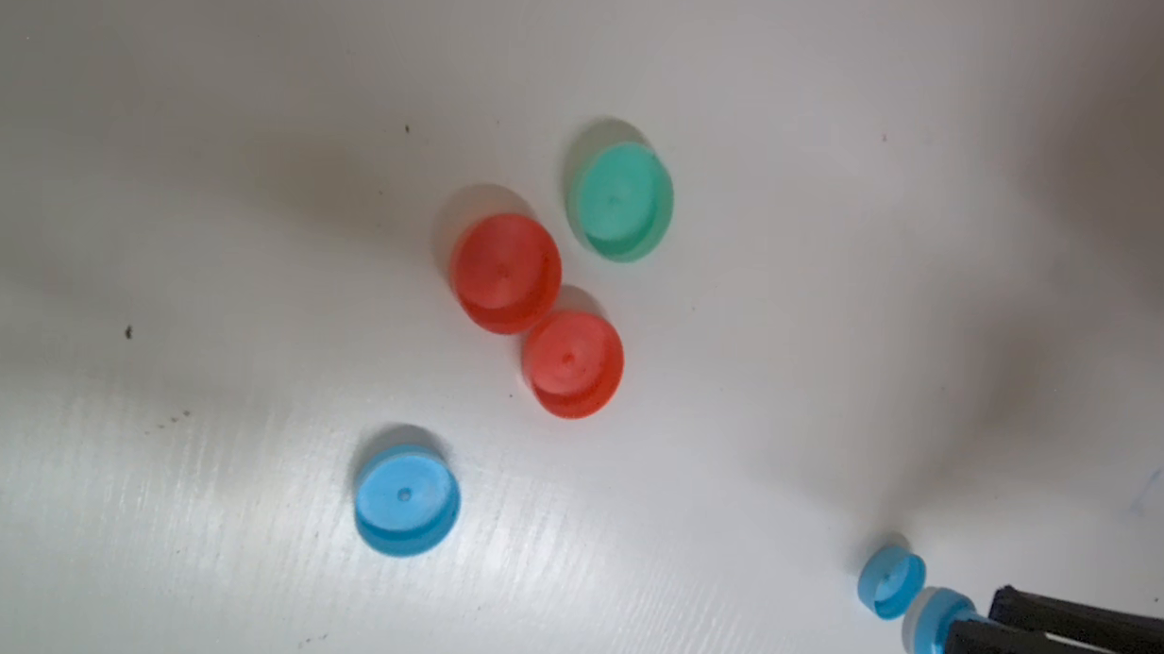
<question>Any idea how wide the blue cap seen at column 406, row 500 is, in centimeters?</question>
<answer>2.7 cm</answer>
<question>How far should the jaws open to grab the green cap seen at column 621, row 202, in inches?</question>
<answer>1.1 in</answer>
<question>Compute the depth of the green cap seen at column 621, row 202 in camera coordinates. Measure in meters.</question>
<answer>0.159 m</answer>
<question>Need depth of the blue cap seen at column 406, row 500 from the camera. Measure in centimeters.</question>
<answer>16.1 cm</answer>
